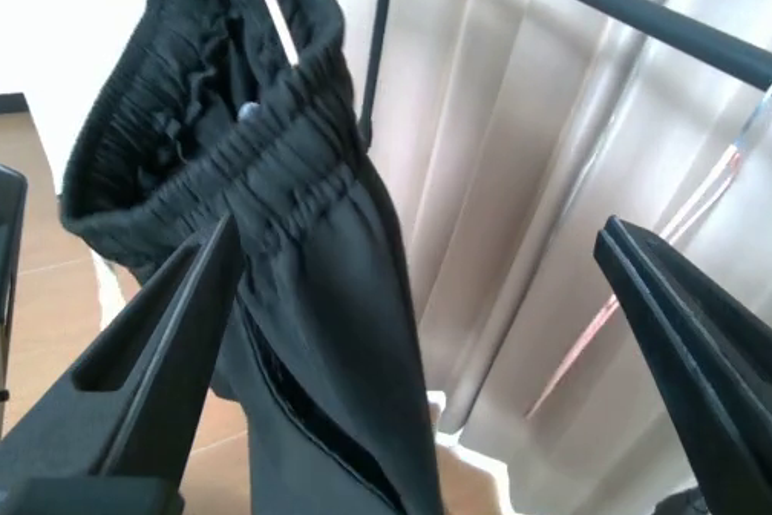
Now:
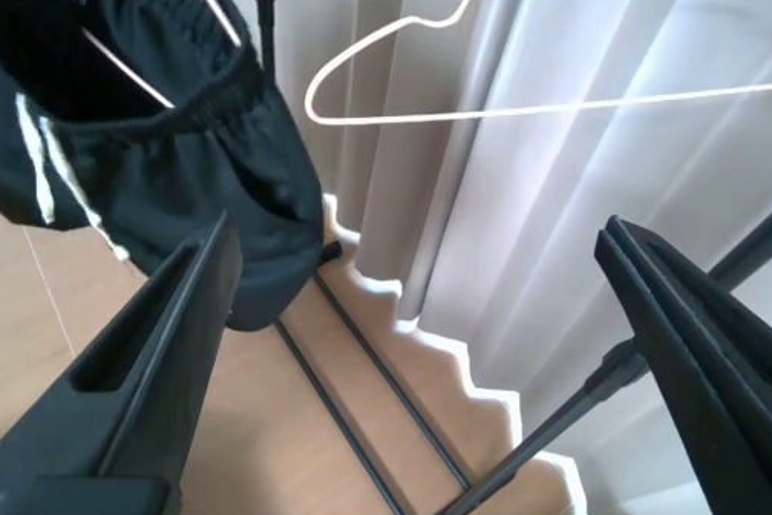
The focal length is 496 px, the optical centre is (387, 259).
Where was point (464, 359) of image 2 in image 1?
[504, 481]
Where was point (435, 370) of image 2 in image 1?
[473, 489]
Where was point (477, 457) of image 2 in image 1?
out of view
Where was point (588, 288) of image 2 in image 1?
[633, 426]
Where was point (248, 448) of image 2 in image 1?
out of view
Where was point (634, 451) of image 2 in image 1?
out of view
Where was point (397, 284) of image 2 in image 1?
[439, 395]
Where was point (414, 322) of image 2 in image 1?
[453, 436]
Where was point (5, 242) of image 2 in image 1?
[85, 315]
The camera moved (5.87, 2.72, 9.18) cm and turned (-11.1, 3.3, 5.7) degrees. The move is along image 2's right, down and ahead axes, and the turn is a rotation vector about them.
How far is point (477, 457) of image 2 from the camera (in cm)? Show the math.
In image 1: out of view, so can't triangulate
Depth by eye: about 107.8 cm
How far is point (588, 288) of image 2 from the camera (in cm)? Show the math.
In image 1: (633, 426)
Lens distortion: small
With the camera's turn undone = (633, 426) rotated by (11.1, -3.3, -5.7) degrees = (599, 300)
Disparity in y = 300 - 288 = 12 px
Pixels from centre = 300 - 259 = 41 px
Depth = (focal length * move down - pixels from centre * move ahead) / disparity = (496 * 2.72 - 41 * 9.18) / 12 = (1349.12 - 376.38) / 12 = 972.74 / 12 = 81.1 cm
